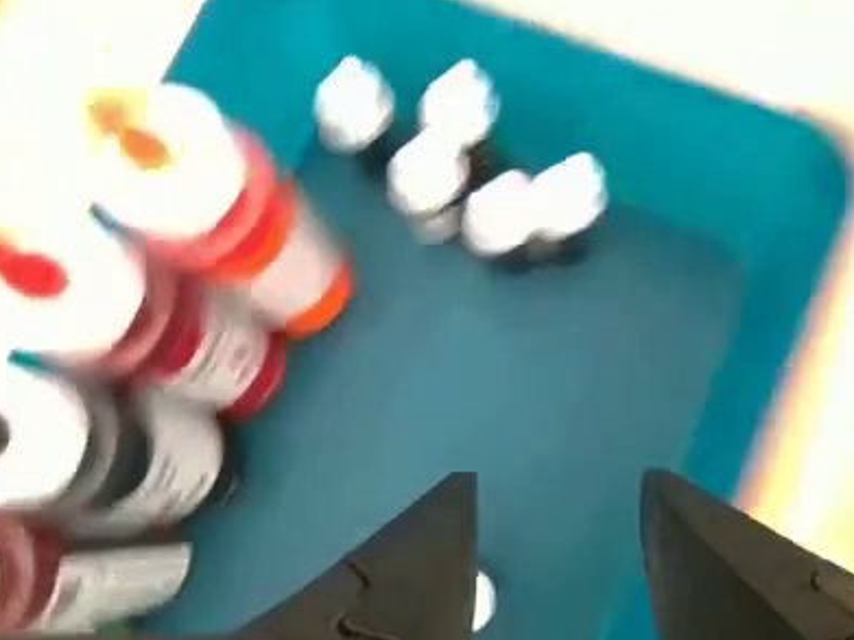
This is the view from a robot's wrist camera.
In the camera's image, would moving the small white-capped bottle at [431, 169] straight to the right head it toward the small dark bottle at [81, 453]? no
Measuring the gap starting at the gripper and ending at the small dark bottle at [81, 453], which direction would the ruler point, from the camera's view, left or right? left
